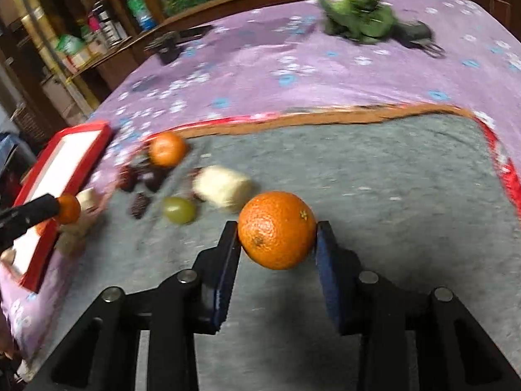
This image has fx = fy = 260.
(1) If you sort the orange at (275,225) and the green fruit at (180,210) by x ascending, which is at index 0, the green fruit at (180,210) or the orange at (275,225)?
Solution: The green fruit.
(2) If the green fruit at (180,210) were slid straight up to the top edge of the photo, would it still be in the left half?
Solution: Yes.
